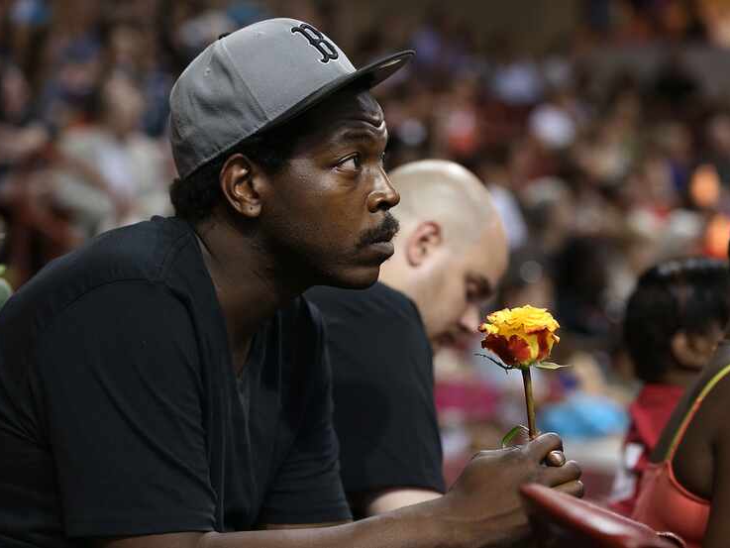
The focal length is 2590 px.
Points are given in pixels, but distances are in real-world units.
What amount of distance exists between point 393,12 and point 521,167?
22.7ft

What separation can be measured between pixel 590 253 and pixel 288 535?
48.7 ft

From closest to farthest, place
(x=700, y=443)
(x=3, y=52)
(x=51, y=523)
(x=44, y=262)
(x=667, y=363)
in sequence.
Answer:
(x=51, y=523) → (x=700, y=443) → (x=667, y=363) → (x=44, y=262) → (x=3, y=52)

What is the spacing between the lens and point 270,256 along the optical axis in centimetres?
418

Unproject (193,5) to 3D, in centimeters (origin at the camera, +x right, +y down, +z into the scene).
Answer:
(-138, -216, 2086)

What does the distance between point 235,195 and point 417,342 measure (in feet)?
5.13

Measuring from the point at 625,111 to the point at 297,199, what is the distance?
23011mm

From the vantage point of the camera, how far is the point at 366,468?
212 inches

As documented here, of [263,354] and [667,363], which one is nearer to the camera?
[263,354]

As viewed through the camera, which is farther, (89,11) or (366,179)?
(89,11)

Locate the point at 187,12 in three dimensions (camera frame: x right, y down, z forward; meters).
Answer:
(-1.40, -2.07, 20.47)

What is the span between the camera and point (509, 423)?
11.7 metres

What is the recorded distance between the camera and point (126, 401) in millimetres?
3694

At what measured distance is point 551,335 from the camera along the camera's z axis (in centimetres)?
376

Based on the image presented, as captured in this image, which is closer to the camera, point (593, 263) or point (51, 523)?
point (51, 523)

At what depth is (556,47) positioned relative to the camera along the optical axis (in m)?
29.3

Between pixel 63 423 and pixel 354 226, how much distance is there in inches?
25.6

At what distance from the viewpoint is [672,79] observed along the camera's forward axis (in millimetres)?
29261

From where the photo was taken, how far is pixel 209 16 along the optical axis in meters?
20.2

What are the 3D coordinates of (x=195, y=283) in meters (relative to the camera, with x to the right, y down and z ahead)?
(-0.26, 0.02, 4.01)

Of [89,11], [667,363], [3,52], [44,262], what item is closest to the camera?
[667,363]

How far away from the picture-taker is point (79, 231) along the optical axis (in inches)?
537

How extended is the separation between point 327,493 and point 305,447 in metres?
0.13
